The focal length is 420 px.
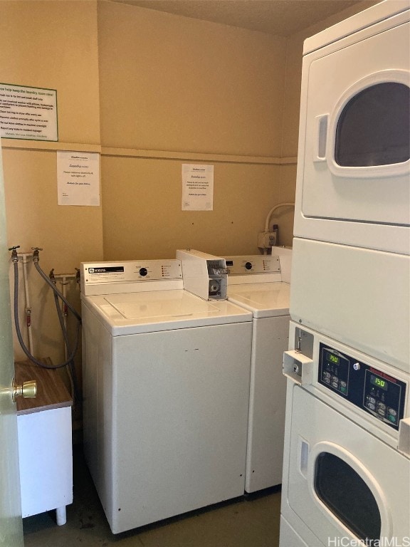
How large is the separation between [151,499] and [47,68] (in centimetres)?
207

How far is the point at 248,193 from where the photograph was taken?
2.80 metres

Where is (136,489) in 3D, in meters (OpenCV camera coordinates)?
(-0.29, 0.91, 1.80)

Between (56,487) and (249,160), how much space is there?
2110 millimetres

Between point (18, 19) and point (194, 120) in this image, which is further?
point (194, 120)

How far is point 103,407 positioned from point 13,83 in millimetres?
1573

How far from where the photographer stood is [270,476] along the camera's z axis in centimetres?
207

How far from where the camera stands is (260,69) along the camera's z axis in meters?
2.71

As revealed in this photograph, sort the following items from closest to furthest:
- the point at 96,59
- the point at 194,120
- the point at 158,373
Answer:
the point at 158,373 → the point at 96,59 → the point at 194,120

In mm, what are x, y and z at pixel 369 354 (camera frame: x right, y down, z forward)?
(390, 191, 1007)

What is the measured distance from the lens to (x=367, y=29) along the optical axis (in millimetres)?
955

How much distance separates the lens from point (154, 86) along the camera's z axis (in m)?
2.43

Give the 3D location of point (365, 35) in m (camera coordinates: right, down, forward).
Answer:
(0.36, -0.54, 0.96)

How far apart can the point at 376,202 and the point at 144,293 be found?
1443 mm

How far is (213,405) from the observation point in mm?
1886

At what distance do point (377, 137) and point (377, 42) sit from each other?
201mm

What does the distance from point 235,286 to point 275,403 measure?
0.68m

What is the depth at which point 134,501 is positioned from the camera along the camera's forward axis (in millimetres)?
1804

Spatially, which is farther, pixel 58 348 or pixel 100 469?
pixel 58 348

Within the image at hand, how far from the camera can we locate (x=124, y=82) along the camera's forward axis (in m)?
2.36

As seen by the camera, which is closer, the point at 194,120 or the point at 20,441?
the point at 20,441

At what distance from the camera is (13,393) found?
3.53 feet

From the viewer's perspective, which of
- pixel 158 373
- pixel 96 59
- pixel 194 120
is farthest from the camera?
pixel 194 120
